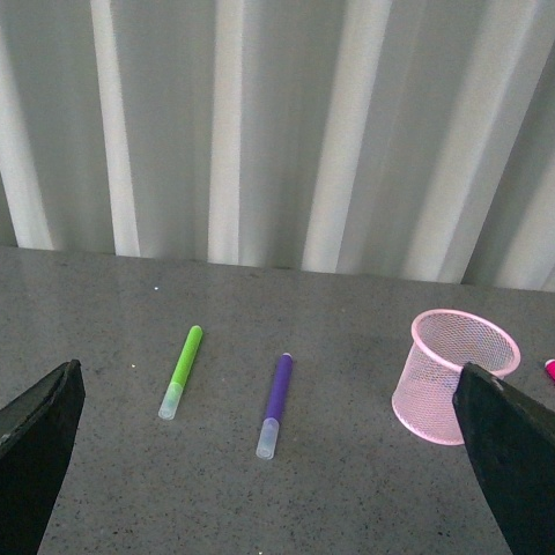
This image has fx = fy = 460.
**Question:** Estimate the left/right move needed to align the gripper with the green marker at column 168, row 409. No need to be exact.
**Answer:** 6 centimetres to the left.

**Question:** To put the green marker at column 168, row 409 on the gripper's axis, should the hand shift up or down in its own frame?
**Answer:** Down.

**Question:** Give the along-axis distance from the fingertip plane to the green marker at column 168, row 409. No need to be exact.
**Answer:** 25 centimetres.

